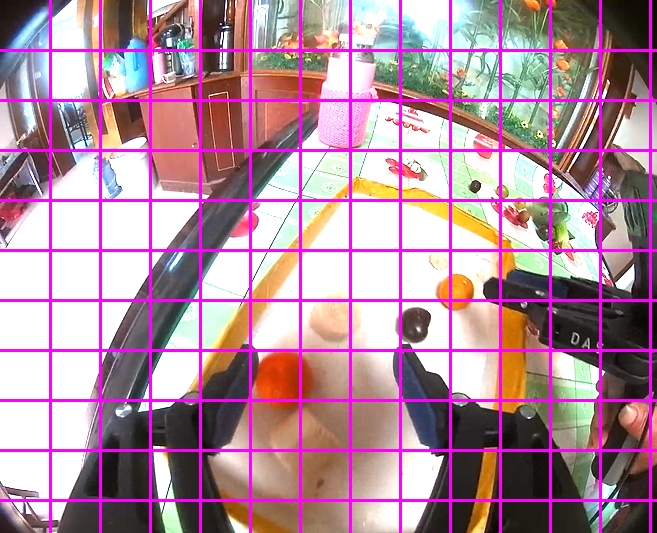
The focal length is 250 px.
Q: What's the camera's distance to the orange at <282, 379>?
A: 13.2 centimeters
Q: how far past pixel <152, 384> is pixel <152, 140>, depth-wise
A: 91.6 centimeters
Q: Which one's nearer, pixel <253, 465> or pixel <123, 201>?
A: pixel <253, 465>
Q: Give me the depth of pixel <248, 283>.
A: 20.0 centimeters
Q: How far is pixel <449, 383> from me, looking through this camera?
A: 16.7 centimeters
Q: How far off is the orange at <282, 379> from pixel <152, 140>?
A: 162.5 centimeters
